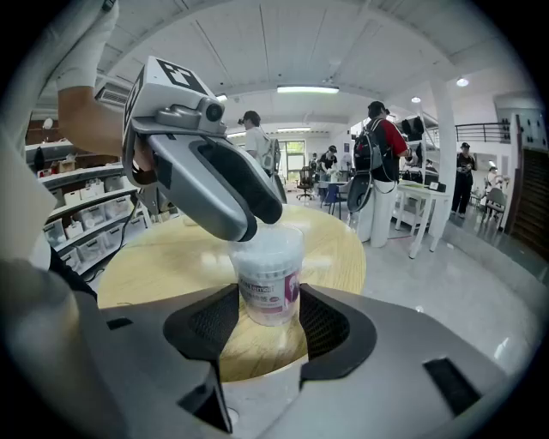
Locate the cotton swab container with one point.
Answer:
(270, 287)

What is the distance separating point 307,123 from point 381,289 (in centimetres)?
480.6

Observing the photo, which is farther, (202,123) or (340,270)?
(340,270)

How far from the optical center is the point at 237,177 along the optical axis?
12.2 centimetres

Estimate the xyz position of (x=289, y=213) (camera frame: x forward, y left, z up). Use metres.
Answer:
(0.425, -0.053, 0.025)

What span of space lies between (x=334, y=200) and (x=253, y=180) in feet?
8.879

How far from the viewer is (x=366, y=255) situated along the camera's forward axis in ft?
4.160

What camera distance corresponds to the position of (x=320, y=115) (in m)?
3.310

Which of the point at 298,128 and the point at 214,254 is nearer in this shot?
the point at 214,254

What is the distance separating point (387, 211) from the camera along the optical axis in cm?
113.1

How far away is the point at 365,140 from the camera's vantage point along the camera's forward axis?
999 mm

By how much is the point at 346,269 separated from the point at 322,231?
0.419 feet

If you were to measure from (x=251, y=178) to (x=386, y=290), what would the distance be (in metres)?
1.347

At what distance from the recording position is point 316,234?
0.879 feet

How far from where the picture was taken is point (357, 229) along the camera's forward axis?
4.969ft

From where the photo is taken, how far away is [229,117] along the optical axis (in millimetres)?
3282

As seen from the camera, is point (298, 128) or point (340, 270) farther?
point (298, 128)

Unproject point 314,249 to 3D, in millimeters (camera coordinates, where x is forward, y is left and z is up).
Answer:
(216, -71, -50)
